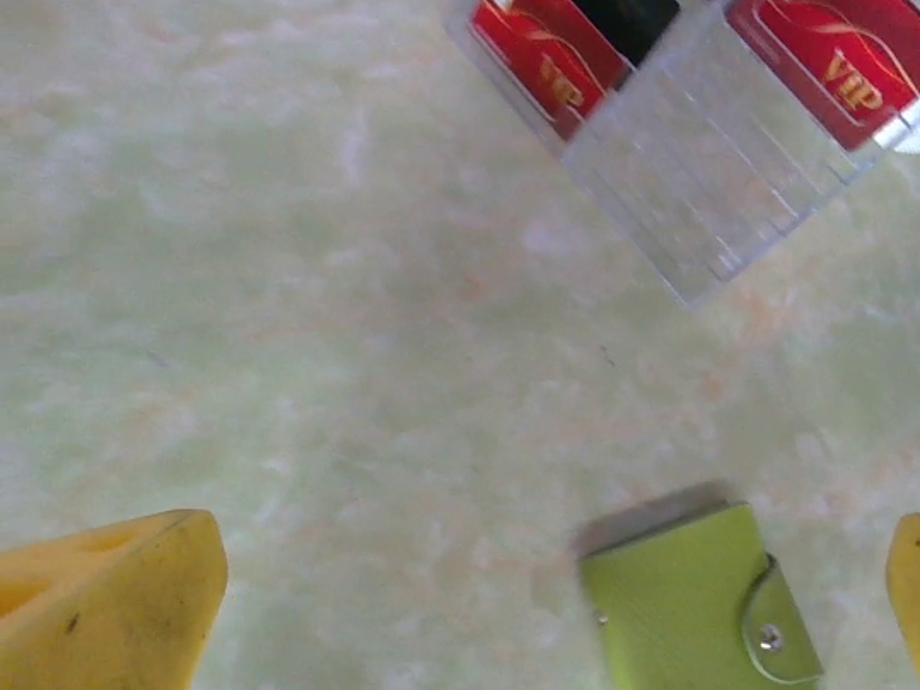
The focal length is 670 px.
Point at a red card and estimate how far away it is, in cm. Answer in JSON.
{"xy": [847, 43], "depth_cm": 28.6}
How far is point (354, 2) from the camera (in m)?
0.347
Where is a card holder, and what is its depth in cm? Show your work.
Position in the image: (700, 624)
Edges: (608, 661), (793, 599)
Apparent size = √((793 - 608)² + (661 - 599)²) = 195 px
Physical size ≈ 8.2 cm
Depth = focal length × physical size / apparent size = 670 × 8.2 / 195 = 28.2 cm
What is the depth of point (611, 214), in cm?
33.9
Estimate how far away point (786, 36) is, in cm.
29.6
